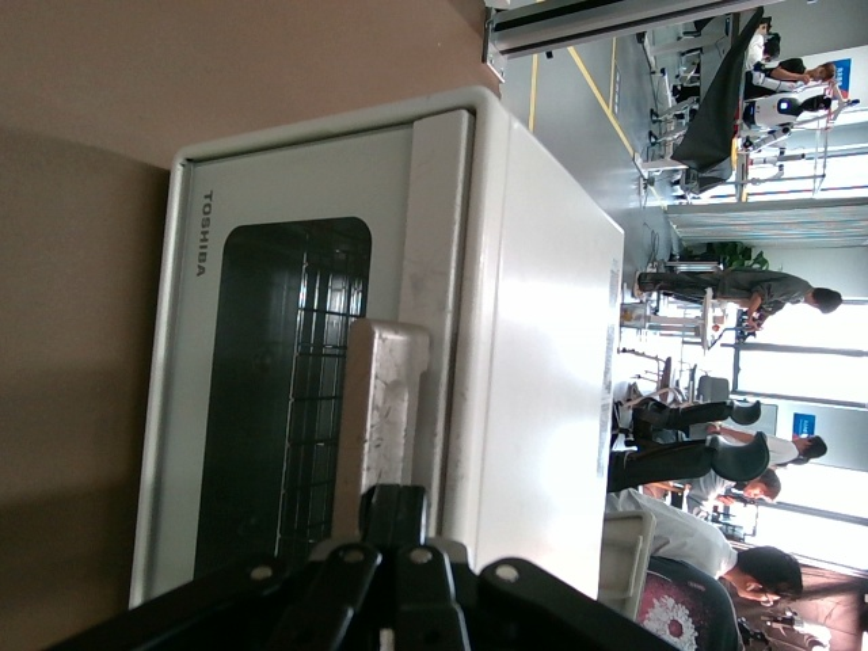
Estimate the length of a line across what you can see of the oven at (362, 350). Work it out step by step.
Physical size ≈ 24.9 cm
Endpoints: (156, 335), (609, 368)
Size in pixels = √((609 - 156)² + (368 - 335)²) = 454 px
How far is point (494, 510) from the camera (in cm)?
18.8
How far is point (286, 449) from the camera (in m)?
0.24
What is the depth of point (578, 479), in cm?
27.7
